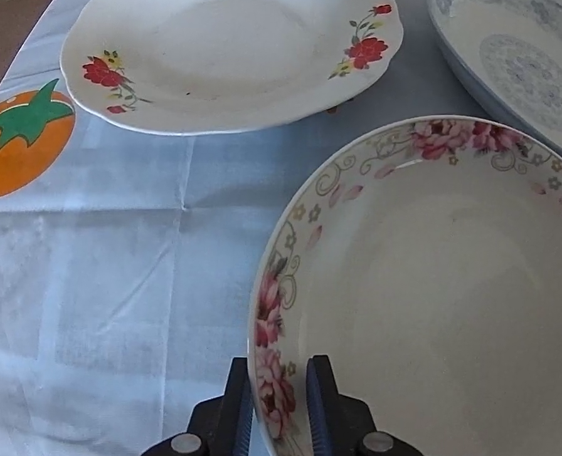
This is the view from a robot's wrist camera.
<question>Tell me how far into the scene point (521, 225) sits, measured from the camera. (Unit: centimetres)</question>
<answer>~15.0 centimetres.</answer>
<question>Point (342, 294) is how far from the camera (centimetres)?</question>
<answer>~13.9 centimetres.</answer>
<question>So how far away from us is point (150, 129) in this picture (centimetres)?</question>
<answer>~14.1 centimetres.</answer>
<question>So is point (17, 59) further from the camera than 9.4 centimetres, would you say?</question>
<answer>Yes.</answer>
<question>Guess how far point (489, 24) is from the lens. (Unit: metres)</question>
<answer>~0.213 metres.</answer>
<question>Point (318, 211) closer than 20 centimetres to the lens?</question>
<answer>Yes.</answer>
